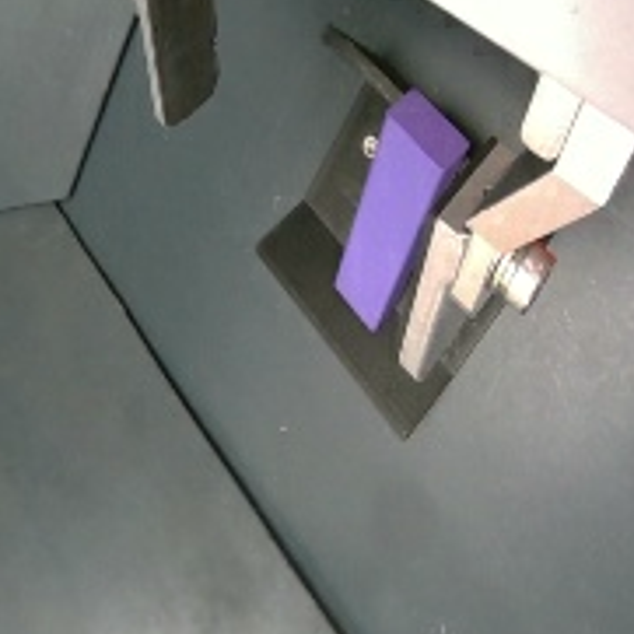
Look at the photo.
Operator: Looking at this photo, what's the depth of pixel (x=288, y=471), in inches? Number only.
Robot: 14.8
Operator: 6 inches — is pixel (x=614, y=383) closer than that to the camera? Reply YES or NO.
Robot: NO
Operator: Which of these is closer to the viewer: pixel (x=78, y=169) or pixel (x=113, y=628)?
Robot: pixel (x=113, y=628)
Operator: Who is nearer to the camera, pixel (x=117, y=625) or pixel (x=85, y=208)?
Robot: pixel (x=117, y=625)
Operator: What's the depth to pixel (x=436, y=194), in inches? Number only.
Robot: 9.4
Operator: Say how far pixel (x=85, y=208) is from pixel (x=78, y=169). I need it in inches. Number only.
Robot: 1.0
